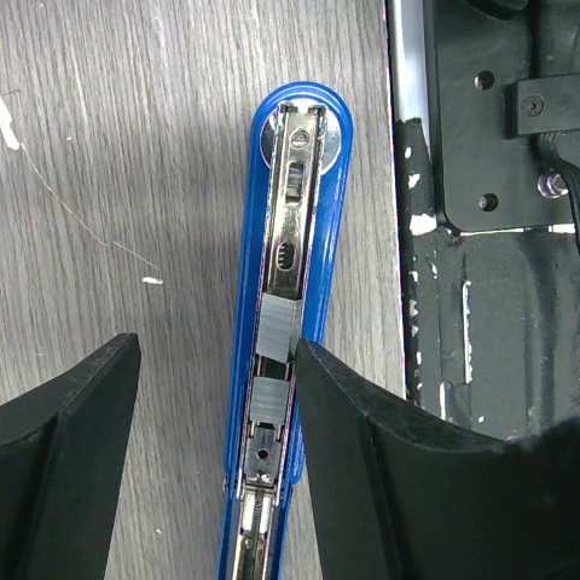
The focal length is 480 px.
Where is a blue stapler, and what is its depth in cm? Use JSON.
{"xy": [302, 123], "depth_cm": 14.3}
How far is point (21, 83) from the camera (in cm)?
18.8
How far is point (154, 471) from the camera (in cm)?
20.4
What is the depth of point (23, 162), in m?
0.192
